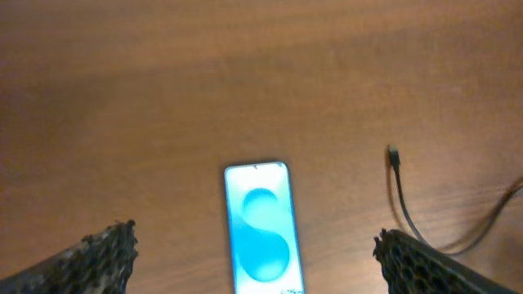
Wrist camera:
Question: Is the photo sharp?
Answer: No, the photo looks blurry and low in detail.

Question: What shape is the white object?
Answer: A long rectangle with rounded corners.

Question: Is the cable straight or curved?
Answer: The dark cable is curved.

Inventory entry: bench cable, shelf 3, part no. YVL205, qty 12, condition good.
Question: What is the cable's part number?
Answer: The cable's part number is YVL205.

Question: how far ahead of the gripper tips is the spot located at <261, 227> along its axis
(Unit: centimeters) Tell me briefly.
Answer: 16.1cm more.

